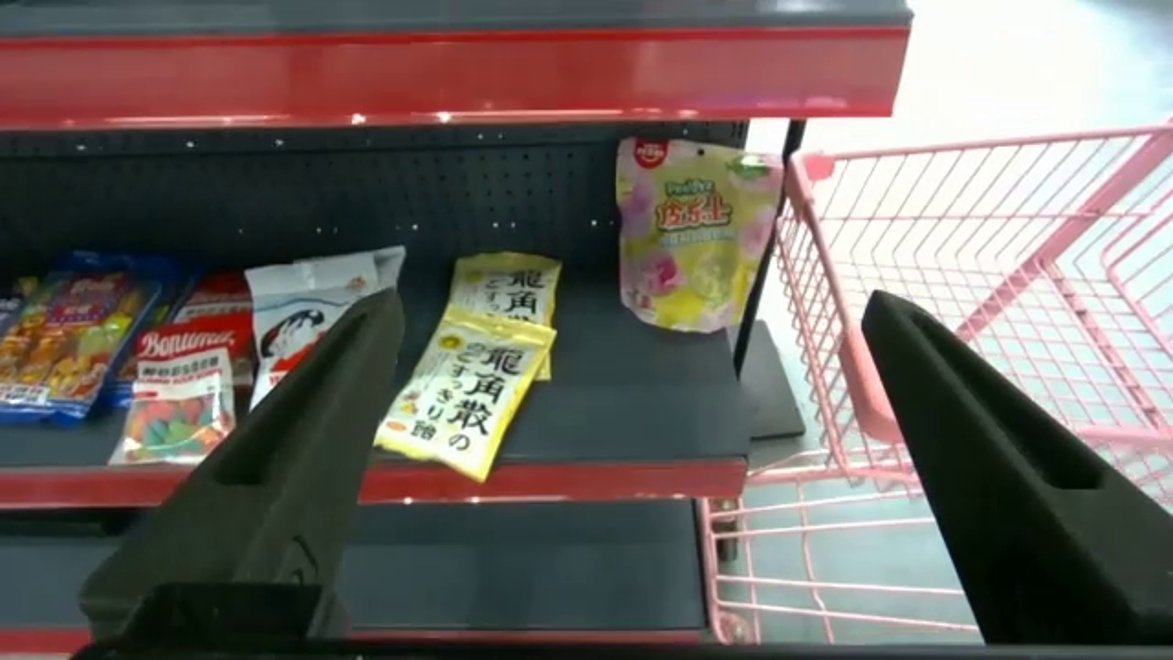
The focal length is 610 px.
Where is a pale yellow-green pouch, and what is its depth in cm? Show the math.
Pixel: (693, 231)
Endpoints: (676, 330), (703, 143)
Size in pixels = sqrt((703 - 676)^2 + (330 - 143)^2) = 189 px
Physical size ≈ 20.2 cm
Distance = focal length * physical size / size in pixels = 610 * 20.2 / 189 = 65.2 cm
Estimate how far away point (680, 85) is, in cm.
28.5
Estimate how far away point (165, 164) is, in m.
0.670
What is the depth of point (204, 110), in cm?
29.0
